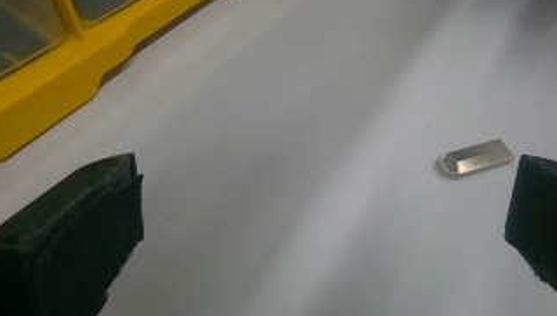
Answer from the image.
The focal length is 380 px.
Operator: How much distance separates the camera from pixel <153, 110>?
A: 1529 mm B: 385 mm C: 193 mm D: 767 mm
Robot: C
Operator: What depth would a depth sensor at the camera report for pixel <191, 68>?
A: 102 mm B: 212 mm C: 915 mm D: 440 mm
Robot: B
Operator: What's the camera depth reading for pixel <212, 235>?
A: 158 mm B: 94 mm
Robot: A
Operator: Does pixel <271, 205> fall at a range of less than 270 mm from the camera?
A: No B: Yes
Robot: B
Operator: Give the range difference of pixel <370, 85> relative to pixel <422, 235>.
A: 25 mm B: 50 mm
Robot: B
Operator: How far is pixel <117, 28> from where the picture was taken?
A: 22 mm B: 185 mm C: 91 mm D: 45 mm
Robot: B
